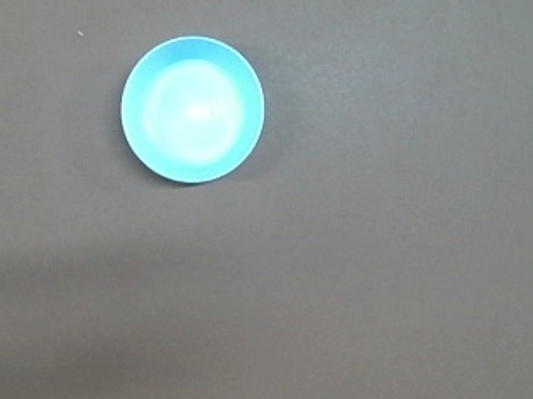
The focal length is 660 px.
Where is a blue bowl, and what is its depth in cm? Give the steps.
Position in the image: (193, 97)
Endpoints: (120, 109), (263, 109)
Apparent size = 263 - 120 = 143 px
Real size ≈ 12.4 cm
Distance from the camera = focal length × real size / apparent size = 660 × 12.4 / 143 = 57.2 cm
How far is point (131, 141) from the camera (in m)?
0.578
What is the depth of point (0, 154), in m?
0.604
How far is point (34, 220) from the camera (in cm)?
61.3
